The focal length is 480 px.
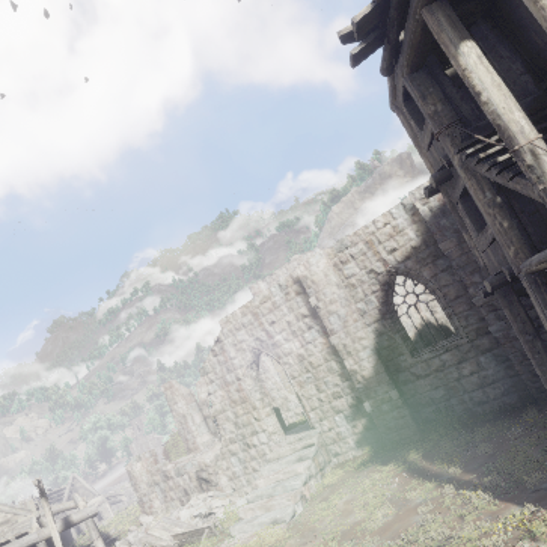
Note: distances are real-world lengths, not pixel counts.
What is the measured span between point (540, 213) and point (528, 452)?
6.06 metres

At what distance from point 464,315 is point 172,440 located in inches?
1081

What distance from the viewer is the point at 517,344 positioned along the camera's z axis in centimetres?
1559

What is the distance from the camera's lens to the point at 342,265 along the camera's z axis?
18.7 metres

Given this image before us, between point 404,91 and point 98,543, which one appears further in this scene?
point 98,543

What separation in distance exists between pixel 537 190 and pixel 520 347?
8.82m

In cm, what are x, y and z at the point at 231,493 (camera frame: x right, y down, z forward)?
(-201, 995, 2126)

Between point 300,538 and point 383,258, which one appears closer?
point 300,538

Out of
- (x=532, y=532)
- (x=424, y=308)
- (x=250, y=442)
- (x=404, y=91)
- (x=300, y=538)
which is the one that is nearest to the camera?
(x=532, y=532)

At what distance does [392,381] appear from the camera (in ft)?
57.5

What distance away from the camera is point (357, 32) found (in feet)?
32.1

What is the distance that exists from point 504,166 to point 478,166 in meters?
1.14

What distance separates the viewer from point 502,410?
16139mm

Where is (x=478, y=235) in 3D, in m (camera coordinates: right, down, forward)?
(4.64, -0.83, 11.96)

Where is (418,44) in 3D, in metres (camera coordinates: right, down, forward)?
(2.74, -4.47, 10.12)

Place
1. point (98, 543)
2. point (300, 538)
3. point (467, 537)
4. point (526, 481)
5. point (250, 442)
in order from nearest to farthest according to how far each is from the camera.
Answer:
point (467, 537) < point (526, 481) < point (300, 538) < point (250, 442) < point (98, 543)

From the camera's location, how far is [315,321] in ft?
63.4

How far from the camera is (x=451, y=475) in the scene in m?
13.6

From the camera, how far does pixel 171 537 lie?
18004 millimetres

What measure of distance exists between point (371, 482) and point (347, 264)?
7.61m

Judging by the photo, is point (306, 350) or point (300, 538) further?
point (306, 350)

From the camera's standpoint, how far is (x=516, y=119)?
8.32 metres

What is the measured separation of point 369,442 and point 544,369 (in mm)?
7991
